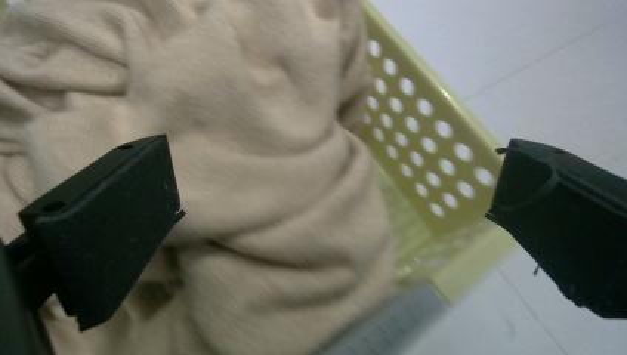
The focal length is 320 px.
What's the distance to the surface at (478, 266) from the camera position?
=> Roughly 120 mm
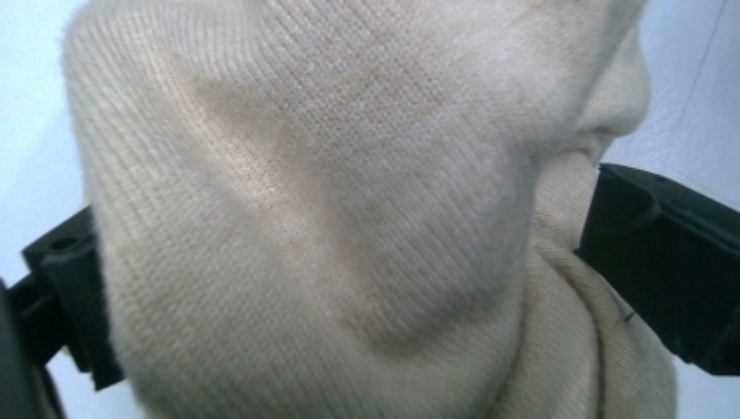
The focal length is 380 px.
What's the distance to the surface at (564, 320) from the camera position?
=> Roughly 76 mm
